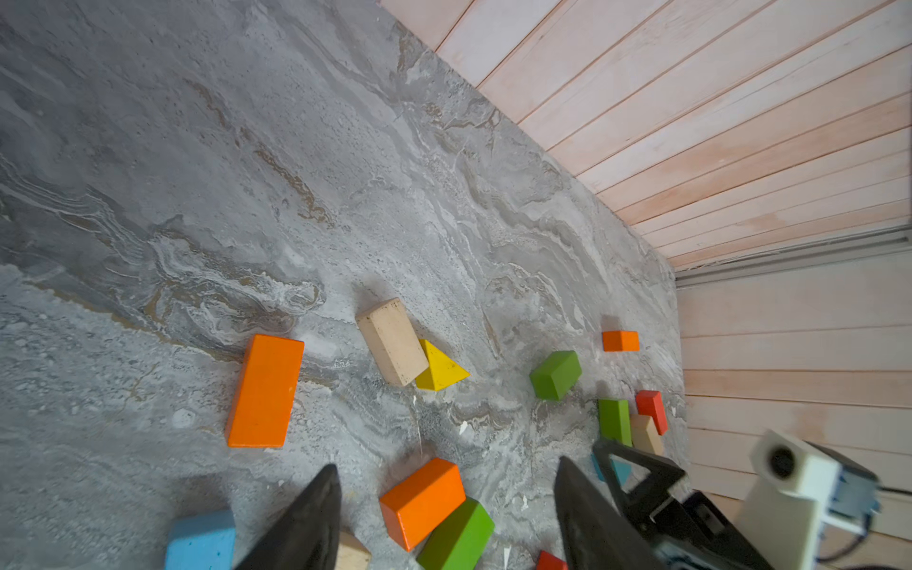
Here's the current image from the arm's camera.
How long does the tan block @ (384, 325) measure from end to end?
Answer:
That's around 6.1 cm.
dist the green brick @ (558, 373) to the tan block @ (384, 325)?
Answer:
About 21.7 cm.
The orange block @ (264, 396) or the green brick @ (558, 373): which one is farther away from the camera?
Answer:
The green brick, I'd say.
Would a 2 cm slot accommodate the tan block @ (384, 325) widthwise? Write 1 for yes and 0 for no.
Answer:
0
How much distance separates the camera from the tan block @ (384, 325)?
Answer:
Roughly 23.8 cm.
